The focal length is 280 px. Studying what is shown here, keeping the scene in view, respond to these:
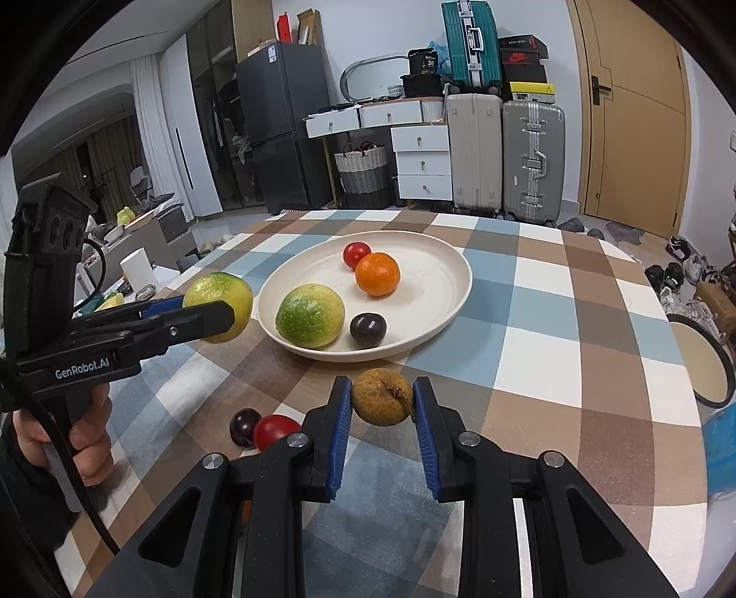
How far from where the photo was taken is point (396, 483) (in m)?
0.135

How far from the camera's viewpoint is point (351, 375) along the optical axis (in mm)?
200

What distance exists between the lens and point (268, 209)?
7.190 feet

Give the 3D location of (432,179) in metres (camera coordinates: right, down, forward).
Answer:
(0.302, -0.834, 1.533)

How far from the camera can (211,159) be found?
7.017 feet

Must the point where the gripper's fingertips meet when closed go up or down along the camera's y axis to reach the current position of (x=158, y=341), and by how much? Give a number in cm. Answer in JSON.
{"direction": "up", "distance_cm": 2.5}

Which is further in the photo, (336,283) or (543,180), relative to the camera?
(543,180)

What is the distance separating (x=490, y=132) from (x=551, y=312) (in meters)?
1.446

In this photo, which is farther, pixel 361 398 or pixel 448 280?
pixel 448 280

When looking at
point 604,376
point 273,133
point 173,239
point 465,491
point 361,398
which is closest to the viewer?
point 465,491

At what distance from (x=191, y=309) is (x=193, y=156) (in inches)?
129.96

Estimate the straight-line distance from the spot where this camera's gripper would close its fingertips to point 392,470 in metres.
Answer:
0.050

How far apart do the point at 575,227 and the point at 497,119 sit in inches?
28.69

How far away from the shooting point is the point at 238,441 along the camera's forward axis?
148 mm

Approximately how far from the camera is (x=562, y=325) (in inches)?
8.14

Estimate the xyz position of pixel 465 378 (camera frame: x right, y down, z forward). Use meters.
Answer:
(0.057, 0.041, 0.184)

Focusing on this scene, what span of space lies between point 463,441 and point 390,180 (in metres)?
1.945

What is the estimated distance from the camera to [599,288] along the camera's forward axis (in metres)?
0.237

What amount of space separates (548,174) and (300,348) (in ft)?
5.117

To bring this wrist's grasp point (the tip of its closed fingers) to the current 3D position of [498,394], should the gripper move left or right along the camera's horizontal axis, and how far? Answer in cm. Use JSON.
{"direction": "right", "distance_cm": 7.5}

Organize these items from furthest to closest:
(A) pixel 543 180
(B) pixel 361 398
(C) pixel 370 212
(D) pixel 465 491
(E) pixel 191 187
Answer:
(E) pixel 191 187, (A) pixel 543 180, (C) pixel 370 212, (B) pixel 361 398, (D) pixel 465 491

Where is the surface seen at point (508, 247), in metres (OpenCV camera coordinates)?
(0.159, -0.089, 0.320)

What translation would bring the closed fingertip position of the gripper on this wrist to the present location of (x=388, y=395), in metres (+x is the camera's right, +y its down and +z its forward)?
(0.001, -0.006, -0.020)

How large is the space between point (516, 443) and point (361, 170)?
5.962 ft

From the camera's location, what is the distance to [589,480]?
108mm

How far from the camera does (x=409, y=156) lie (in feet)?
4.868

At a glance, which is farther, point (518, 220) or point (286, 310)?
point (518, 220)
